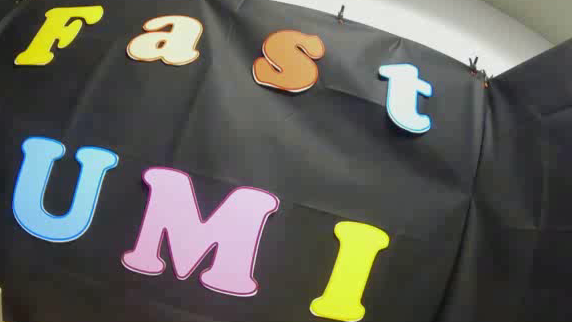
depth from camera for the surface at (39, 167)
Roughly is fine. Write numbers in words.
seventy-three centimetres

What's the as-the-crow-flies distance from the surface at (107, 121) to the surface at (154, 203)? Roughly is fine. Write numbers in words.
thirty centimetres

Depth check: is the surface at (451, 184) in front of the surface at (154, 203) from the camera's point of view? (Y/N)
N

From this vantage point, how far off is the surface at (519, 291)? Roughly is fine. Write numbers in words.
sixty-three centimetres

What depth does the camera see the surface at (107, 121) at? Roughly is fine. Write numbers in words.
eighty centimetres

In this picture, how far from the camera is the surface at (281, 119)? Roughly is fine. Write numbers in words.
eighty-seven centimetres

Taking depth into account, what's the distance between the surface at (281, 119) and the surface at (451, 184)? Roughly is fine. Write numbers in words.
fifty-four centimetres

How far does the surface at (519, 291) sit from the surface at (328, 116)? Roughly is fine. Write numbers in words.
seventy-five centimetres

